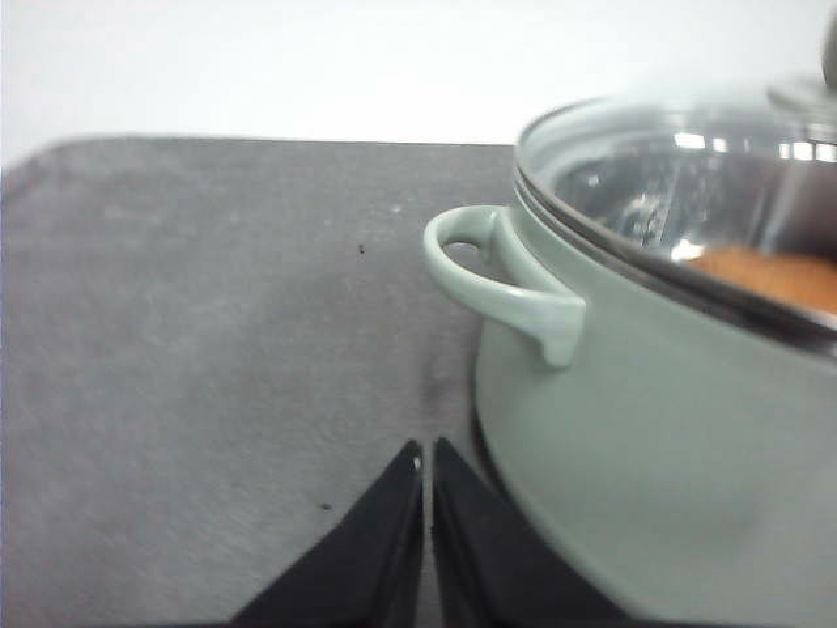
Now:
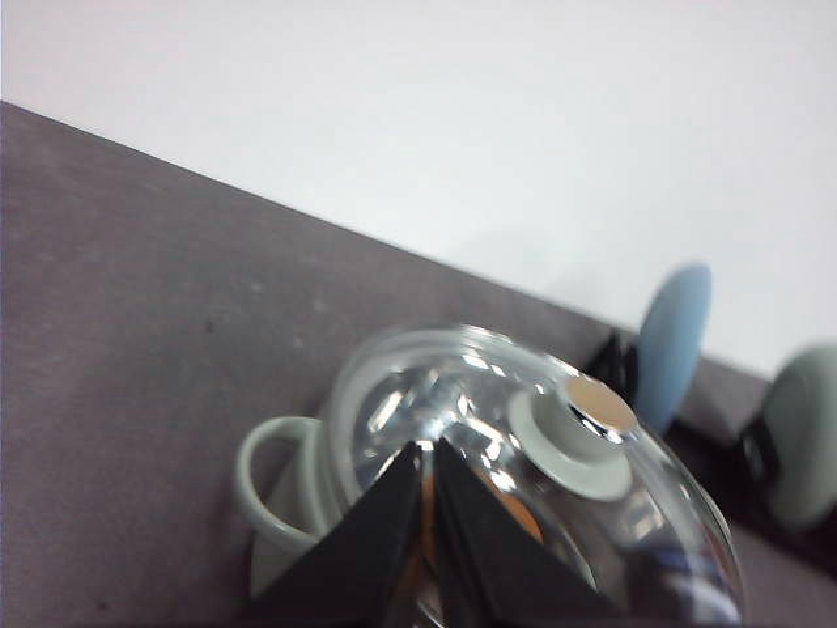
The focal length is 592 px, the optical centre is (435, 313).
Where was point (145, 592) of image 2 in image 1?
[372, 484]
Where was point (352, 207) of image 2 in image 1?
[468, 118]
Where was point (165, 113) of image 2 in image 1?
[261, 86]
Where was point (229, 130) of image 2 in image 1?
[324, 80]
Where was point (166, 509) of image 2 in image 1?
[370, 406]
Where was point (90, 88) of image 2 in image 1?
[189, 87]
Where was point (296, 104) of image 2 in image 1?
[378, 23]
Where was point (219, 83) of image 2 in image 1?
[299, 32]
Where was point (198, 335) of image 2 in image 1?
[351, 257]
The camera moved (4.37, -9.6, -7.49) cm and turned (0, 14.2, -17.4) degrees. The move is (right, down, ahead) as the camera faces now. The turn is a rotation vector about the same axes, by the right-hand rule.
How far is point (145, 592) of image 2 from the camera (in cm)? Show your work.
Match in image 1: (372, 484)
Lens distortion: small
Without the rotation = (372, 484) rotated by (0, -14.2, 17.4) degrees = (165, 444)
Parallax in y = 444 - 592 = -148 px
Pixels from centre = 444 - 313 = 131 px
Depth = (focal length · move down - pixels from centre · move ahead) / parallax = (592 · (-9.6) - 131 · (-7.49)) / (-148) = (-5683.2 - (-981.19)) / (-148) = -4702.01 / (-148) = 31.8 cm
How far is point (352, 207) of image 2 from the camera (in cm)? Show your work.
Match in image 1: (468, 118)
Lens distortion: small
Without the rotation = (468, 118) rotated by (0, -14.2, 17.4) degrees = (380, 114)
Parallax in y = 114 - 207 = -93 px
Pixels from centre = 114 - 313 = -199 px
Depth = (focal length · move down - pixels from centre · move ahead) / parallax = (592 · (-9.6) - (-199) · (-7.49)) / (-93) = (-5683.2 - 1490.51) / (-93) = -7173.71 / (-93) = 77.1 cm
